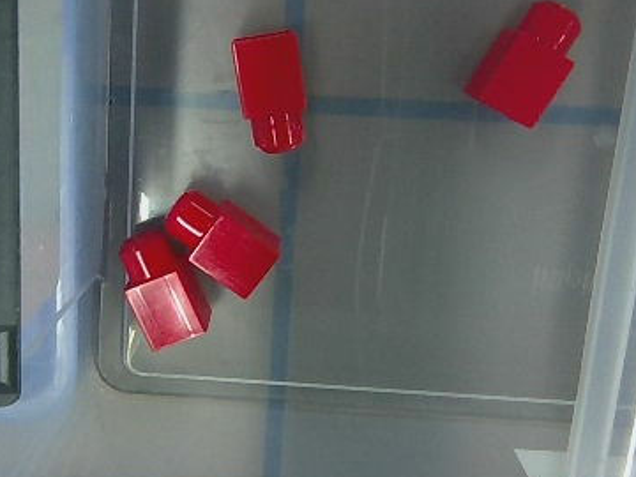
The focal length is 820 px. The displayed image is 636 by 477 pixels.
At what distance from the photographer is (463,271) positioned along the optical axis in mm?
451

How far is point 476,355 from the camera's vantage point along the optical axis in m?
0.467

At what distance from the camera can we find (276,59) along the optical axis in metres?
0.378

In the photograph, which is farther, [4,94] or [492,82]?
[492,82]

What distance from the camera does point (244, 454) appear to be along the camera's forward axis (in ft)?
1.561

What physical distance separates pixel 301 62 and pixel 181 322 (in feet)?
0.467

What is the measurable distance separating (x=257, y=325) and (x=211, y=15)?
0.552ft

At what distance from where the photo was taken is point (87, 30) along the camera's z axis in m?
0.385

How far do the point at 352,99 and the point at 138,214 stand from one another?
12.7cm

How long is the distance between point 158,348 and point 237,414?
76 millimetres

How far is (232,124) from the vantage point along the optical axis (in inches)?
16.53

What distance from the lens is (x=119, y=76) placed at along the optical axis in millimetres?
408

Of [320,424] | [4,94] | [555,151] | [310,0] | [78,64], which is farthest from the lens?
[320,424]

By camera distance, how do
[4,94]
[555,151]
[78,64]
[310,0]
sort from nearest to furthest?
[4,94]
[78,64]
[310,0]
[555,151]

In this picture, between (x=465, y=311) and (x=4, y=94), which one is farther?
(x=465, y=311)

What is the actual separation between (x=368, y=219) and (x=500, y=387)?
0.410 ft

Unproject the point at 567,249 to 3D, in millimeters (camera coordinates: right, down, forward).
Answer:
(133, 6, 452)

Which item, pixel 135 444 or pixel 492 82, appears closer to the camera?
pixel 492 82

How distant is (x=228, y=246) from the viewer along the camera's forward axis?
400mm

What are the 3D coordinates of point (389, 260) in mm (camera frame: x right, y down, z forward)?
(38, 12, 447)

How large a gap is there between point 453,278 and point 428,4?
14.5 cm

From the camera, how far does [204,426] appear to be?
46.9 centimetres

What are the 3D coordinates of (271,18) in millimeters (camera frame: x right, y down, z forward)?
(-23, -110, 406)
